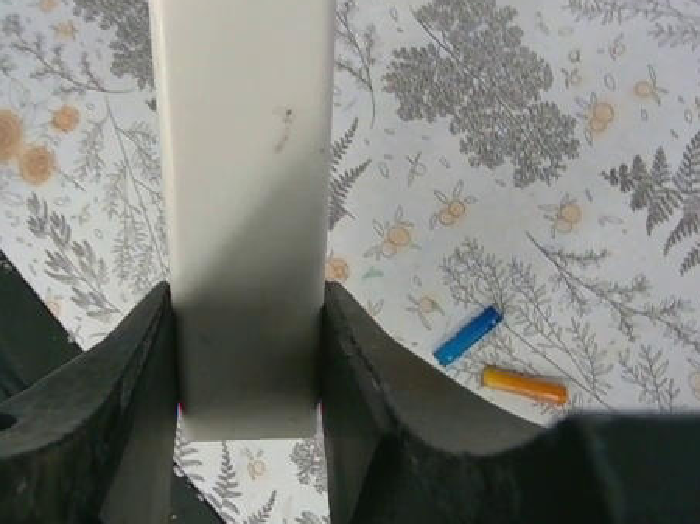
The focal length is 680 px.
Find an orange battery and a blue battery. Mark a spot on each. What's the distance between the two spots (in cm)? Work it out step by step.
Orange battery: pixel (506, 381), depth ≈ 36.3 cm
Blue battery: pixel (478, 327), depth ≈ 37.2 cm
Difference across the image ≈ 3.1 cm
Depth difference = 37.2 − 36.3 = 0.9 cm
Straight-line distance = √(difference across the image² + depth difference²) = √(3.1² + 0.9²) = 3.2 cm
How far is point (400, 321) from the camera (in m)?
0.392
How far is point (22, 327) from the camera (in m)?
0.465
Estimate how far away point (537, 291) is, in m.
0.372
